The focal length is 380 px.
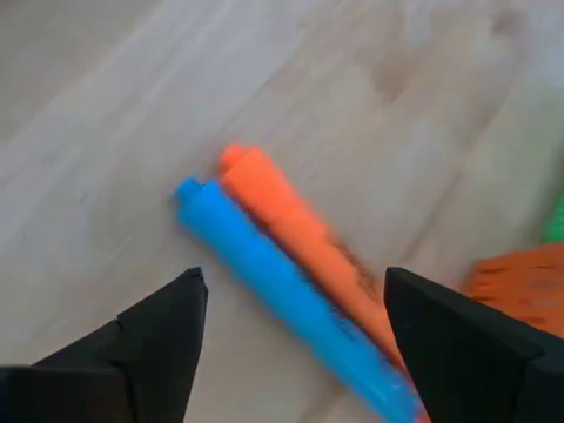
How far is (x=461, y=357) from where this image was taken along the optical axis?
75 mm

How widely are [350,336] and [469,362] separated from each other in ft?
0.219

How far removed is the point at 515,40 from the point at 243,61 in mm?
155

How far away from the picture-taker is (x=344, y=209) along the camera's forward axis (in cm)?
16.0

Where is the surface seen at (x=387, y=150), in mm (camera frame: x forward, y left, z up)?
(171, -46, 27)

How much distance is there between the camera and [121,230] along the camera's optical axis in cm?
12.5

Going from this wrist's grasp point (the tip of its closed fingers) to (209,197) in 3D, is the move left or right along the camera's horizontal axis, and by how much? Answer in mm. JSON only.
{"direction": "left", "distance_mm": 27}

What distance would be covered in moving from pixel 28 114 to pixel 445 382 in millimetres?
138

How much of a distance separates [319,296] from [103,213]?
0.259ft

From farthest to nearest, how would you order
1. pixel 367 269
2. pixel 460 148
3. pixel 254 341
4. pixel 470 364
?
pixel 460 148
pixel 367 269
pixel 254 341
pixel 470 364

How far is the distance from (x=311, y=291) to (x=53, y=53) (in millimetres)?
118

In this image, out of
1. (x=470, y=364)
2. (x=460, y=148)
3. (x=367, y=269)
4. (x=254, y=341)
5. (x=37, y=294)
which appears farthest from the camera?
(x=460, y=148)

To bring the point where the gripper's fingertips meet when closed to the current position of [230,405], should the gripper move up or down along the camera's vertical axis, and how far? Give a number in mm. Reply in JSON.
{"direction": "down", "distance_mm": 50}

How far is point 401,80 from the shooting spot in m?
0.177

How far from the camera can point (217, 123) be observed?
141 millimetres

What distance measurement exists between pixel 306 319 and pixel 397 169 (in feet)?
0.266

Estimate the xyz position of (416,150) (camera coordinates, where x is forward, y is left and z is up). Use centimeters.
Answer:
(17.7, -6.1, 2.7)

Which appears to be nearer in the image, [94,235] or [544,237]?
[94,235]

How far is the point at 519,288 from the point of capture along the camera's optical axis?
6.00 inches

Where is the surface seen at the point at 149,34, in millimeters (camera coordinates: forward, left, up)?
(133, 47, 63)

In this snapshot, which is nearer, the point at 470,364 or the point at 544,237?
the point at 470,364

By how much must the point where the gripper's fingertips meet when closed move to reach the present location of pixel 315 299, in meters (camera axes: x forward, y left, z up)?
(0.023, -0.008, -0.010)

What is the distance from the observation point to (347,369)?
13.6 cm

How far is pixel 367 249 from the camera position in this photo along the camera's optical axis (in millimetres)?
163

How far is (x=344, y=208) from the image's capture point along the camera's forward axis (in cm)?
16.0

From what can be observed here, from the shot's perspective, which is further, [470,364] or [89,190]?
[89,190]

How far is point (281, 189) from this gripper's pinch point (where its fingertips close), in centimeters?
3.7
